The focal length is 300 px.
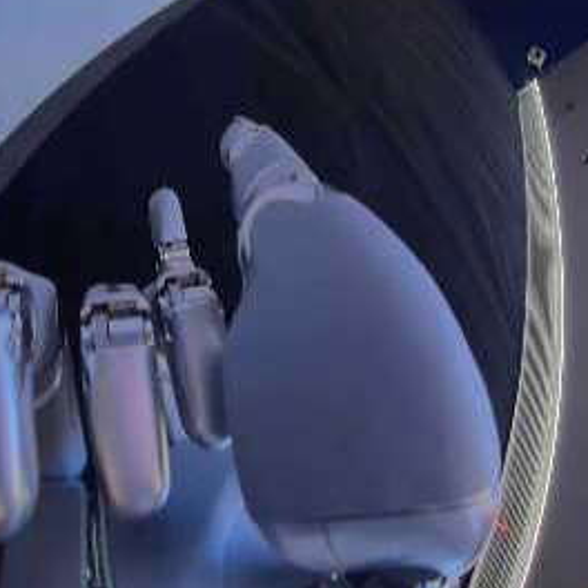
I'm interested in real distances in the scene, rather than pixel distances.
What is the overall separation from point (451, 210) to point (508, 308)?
60.9 centimetres

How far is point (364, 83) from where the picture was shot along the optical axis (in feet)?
2.929

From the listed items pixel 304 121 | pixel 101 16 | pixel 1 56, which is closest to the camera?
pixel 1 56

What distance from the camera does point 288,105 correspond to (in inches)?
27.62

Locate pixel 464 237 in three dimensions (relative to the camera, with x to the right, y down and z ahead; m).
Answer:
(0.693, -0.167, 1.118)

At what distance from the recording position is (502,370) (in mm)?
1226

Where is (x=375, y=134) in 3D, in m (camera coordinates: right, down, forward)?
(0.265, -0.393, 0.882)

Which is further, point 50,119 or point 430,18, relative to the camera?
point 430,18

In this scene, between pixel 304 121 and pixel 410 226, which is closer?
pixel 304 121

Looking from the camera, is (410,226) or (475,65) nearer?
(410,226)

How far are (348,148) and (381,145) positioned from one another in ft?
0.531

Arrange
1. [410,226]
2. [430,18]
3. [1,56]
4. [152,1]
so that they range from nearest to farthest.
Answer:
1. [1,56]
2. [152,1]
3. [410,226]
4. [430,18]

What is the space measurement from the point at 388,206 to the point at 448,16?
5.394 feet

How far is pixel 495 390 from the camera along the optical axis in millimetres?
1177

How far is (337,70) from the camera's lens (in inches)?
32.56

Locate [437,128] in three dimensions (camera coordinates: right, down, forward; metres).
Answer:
(0.621, -0.537, 1.122)

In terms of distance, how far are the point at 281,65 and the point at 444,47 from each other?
1267 mm

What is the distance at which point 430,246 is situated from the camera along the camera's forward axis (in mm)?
977

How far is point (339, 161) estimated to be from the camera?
77.9cm

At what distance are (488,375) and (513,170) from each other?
1.215 metres

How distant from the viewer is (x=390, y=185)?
0.892 m

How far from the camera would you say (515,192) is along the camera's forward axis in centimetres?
161.2

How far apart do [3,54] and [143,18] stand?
162 mm
